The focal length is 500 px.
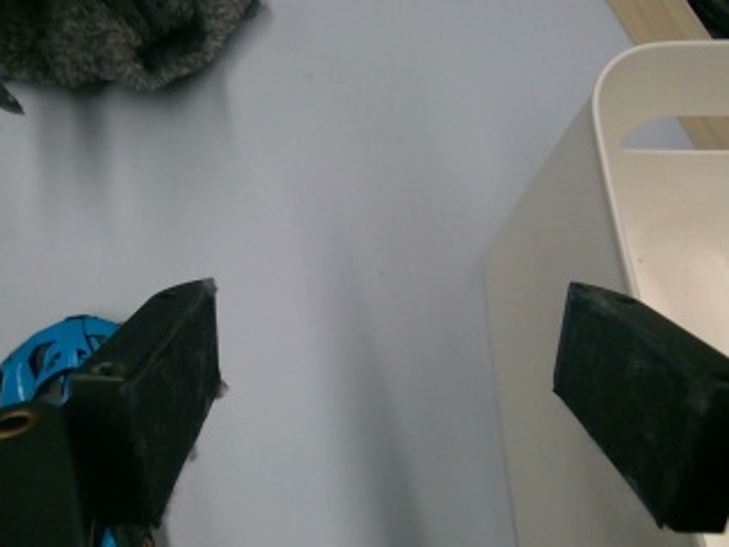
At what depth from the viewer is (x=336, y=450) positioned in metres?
0.261

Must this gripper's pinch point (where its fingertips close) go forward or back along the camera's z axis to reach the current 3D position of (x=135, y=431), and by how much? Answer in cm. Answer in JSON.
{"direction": "back", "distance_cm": 4.8}

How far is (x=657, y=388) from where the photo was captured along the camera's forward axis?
0.243 ft

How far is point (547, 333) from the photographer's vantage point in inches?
8.32

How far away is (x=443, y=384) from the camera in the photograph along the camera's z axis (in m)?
0.280

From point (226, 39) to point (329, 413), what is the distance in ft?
0.900

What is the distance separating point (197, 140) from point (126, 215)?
68 mm

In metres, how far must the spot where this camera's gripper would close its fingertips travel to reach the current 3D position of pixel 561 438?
0.128

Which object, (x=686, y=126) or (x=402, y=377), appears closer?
(x=402, y=377)

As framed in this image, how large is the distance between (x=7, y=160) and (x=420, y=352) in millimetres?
285

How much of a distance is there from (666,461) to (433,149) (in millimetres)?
287

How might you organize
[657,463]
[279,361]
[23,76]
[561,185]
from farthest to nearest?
[23,76]
[279,361]
[561,185]
[657,463]

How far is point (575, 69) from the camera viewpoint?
37.6 centimetres

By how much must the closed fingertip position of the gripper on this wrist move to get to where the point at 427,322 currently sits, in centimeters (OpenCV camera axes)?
(3.3, 2.2, 17.9)

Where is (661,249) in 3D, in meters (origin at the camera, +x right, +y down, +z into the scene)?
(0.185, -0.015, 0.318)

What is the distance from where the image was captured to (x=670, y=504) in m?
0.071

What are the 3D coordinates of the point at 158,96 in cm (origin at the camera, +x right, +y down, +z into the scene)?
(-14.2, -12.1, 33.2)

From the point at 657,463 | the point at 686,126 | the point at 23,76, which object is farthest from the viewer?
the point at 686,126

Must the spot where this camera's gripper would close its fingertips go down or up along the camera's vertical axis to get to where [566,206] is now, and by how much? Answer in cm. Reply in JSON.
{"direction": "up", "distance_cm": 3.2}

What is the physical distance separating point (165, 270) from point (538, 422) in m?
0.216

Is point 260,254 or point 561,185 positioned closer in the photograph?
point 561,185

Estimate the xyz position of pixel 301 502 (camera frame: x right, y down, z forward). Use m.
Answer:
(-0.032, 0.116, 0.250)

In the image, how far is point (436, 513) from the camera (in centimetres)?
25.5

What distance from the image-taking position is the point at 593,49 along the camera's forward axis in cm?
38.6

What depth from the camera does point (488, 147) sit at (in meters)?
0.342

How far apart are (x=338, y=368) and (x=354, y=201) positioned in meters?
0.107
